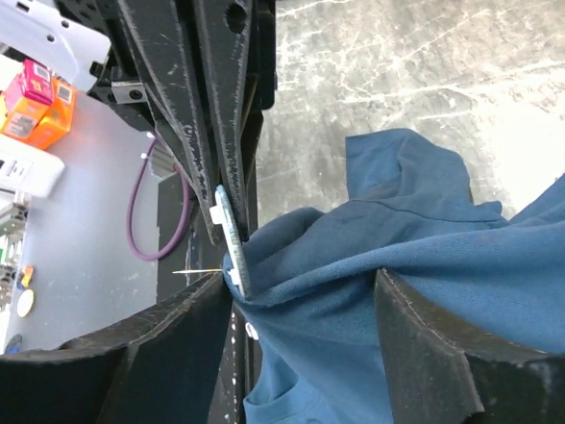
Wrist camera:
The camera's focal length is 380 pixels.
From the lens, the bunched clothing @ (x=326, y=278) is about 15cm away.
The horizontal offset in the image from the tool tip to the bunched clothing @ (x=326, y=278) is 1cm to the right.
